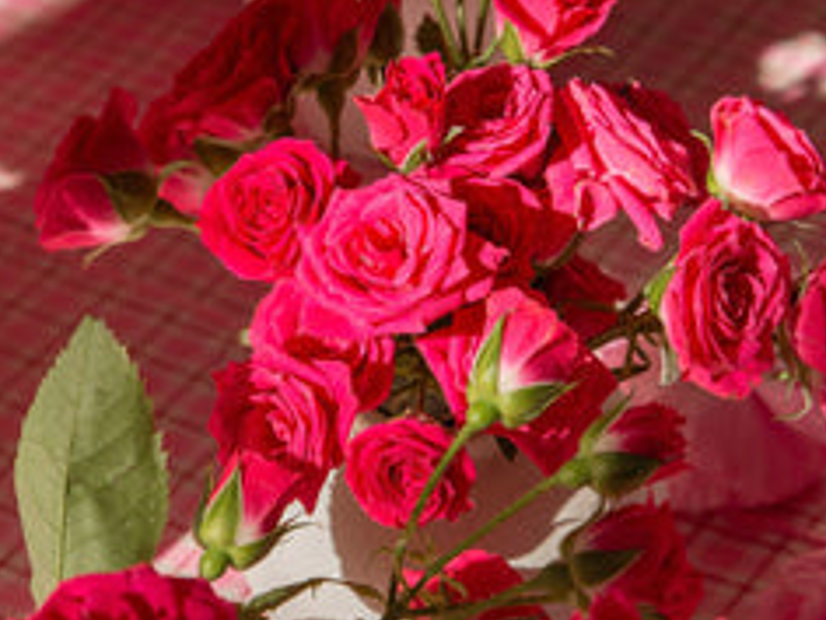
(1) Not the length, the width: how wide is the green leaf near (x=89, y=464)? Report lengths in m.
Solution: 0.03 m or so.
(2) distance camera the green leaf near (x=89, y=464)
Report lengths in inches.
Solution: Roughly 31 in from the viewpoint.
